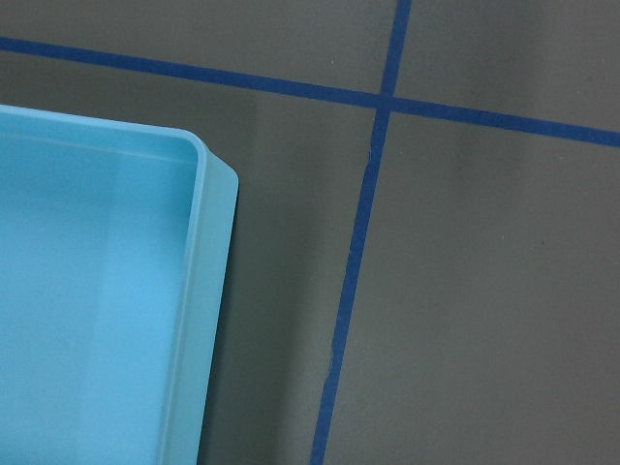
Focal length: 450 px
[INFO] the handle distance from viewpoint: No handle in view.
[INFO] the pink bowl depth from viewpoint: Not visible.
[INFO] the spot at column 458, row 276 observed depth: 328 mm.
[INFO] the tape crossing distance from lens: 329 mm.
